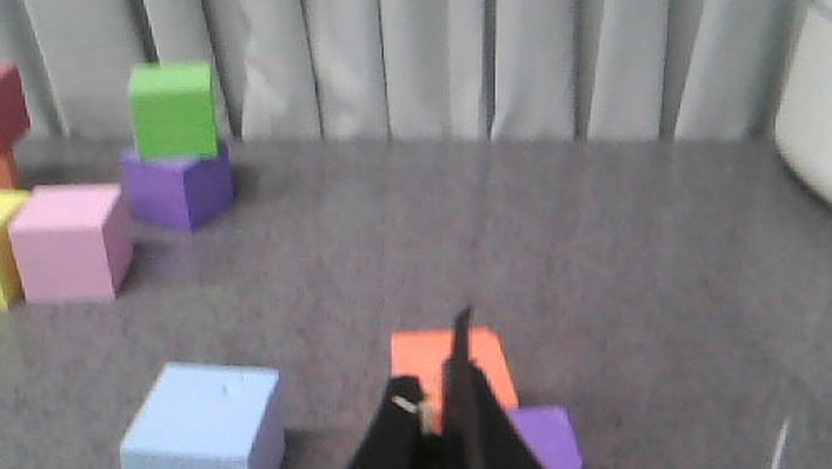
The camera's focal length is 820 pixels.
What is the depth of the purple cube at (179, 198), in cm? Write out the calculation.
Physical span ≈ 6.0 cm
Endpoints: (177, 158), (181, 230)
Span in the image = sqrt((181 - 177)^2 + (230 - 158)^2) = 72 px
Depth = focal length * physical span / span in the image = 820 * 6.0 / 72 = 68.3 cm
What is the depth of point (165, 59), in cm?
78.4
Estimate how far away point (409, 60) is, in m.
0.80
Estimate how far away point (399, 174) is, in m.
0.77
